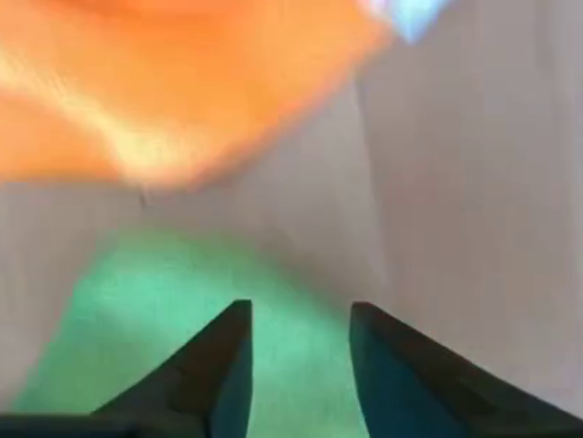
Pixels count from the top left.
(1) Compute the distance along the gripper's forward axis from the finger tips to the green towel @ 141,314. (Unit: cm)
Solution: 4.7
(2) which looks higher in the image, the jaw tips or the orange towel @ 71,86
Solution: the orange towel @ 71,86
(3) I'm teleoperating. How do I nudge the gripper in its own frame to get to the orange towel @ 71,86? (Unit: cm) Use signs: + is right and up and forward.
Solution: (-6.4, 5.5, 4.8)
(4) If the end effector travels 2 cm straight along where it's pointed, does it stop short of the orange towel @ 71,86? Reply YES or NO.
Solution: YES
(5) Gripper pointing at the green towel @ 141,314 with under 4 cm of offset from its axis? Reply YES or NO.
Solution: NO
